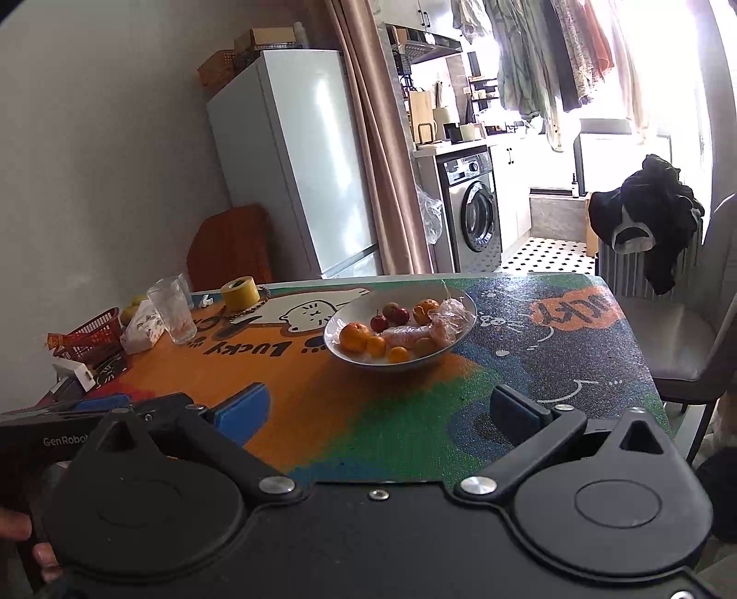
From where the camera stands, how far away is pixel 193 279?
1.332 m

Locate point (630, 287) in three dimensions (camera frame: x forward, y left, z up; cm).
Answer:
(104.8, -96.8, 6.3)

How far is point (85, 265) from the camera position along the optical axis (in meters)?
0.989

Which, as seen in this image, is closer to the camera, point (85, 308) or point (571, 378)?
point (571, 378)

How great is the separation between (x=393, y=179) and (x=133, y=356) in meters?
1.147

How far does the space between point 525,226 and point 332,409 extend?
2.644 meters

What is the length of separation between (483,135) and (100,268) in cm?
215.7

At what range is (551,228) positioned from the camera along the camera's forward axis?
8.343ft

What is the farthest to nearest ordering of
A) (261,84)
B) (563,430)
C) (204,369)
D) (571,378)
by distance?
(261,84) → (204,369) → (571,378) → (563,430)

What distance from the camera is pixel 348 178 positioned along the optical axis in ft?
4.141

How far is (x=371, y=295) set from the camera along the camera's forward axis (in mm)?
531

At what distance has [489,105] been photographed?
2.376 metres

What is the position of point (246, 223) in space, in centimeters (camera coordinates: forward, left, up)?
(125.6, 51.4, 31.6)

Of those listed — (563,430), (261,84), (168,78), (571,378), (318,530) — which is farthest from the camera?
(168,78)

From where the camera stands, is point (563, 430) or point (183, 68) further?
point (183, 68)

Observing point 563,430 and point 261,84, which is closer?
point 563,430

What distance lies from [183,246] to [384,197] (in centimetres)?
90.0

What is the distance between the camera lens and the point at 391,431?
0.329 meters

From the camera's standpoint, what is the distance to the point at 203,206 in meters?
1.346

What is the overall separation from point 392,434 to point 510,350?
0.595 feet

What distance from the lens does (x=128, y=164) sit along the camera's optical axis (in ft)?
3.443

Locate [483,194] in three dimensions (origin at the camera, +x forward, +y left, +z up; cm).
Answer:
(197.8, -65.9, 68.0)

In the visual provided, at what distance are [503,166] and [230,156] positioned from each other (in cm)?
178.4
